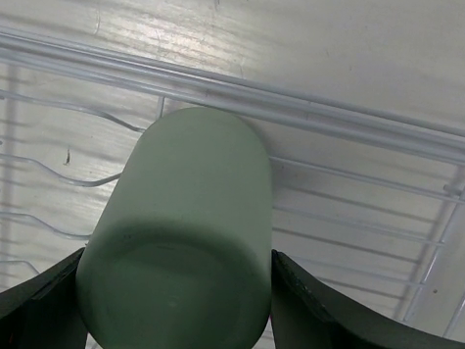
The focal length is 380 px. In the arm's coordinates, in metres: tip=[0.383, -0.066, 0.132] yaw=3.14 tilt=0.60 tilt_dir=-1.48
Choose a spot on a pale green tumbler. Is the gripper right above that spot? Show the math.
Pale green tumbler: pixel (174, 283)
Going straight down, the gripper lands at: (183, 257)
Offset right in the picture ≈ 0.002 m
Offset up in the picture ≈ 0.007 m (as if seen from straight overhead; perspective puts the point's pixel below the landing spot)
Picture right, in the arm's axes = (cos(yaw), sin(yaw)) = (cos(3.14), sin(3.14)) = (-1.000, 0.002)
Picture up, in the arm's axes = (-sin(yaw), cos(yaw)) = (-0.002, -1.000)
Move = offset right × picture right + offset up × picture up = 0.002 × (-1.000, 0.002) + 0.007 × (-0.002, -1.000) = (-0.002, -0.007) m
Goal = tip + move = (0.383, -0.066) + (-0.002, -0.007) = (0.381, -0.073) m
Length of the move = √((-0.002)² + (-0.007)²) = 0.007 m
Lined up (within 0.02 m)? 0.007 < 0.02, so yes
